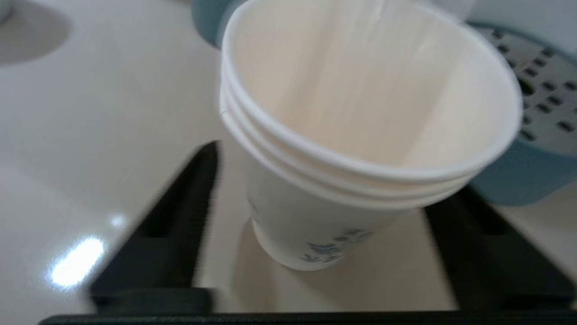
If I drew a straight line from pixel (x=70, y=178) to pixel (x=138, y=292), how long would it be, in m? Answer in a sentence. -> As the crow flies, pixel (x=70, y=178) to pixel (x=138, y=292) is 0.14 m.
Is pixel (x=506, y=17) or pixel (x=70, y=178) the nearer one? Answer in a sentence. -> Measured from the camera, the closer of pixel (x=506, y=17) and pixel (x=70, y=178) is pixel (x=70, y=178).
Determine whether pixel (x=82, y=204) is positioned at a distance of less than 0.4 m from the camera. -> yes
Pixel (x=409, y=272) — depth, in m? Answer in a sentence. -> In camera coordinates, pixel (x=409, y=272) has a depth of 0.16 m.
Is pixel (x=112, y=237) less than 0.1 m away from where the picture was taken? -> no
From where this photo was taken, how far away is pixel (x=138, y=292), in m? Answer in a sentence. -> In camera coordinates, pixel (x=138, y=292) has a depth of 0.06 m.
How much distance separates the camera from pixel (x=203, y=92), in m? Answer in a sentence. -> The depth at pixel (x=203, y=92) is 0.22 m.
